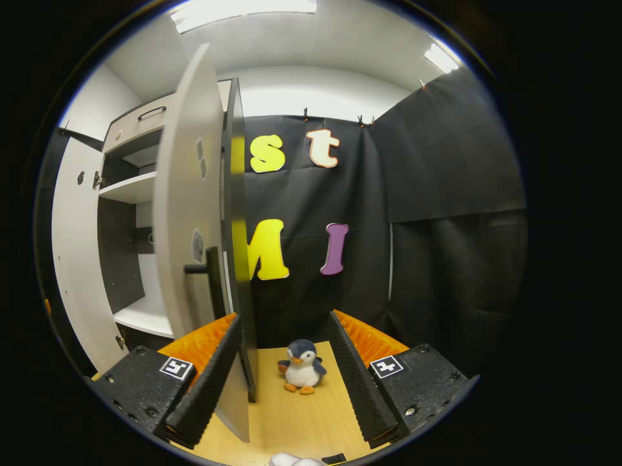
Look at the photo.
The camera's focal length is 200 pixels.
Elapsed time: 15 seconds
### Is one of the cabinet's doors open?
Yes, a cabinet door is standing open.

### Along the viewing direction, how far away is point (x=410, y=202)?
82.7 centimeters

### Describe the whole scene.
Two black and orange gripper fingers reach in from the bottom of a round fisheye view, with a toy penguin on a light wooden surface between them. On the left is a cabinet with open doors and pale shelves. Black sheets hang behind, with yellow, white and purple letters on them, and bright lights are on the ceiling.

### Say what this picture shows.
A wide-angle gripper view shows a small penguin toy on a wooden surface, next to an open cabinet and in front of dark sheets with letters on them.

### How much further away from here is point (x=310, y=336) than the penguin plush at (x=302, y=375)?
47.5 centimeters

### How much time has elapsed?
15 seconds have elapsed.

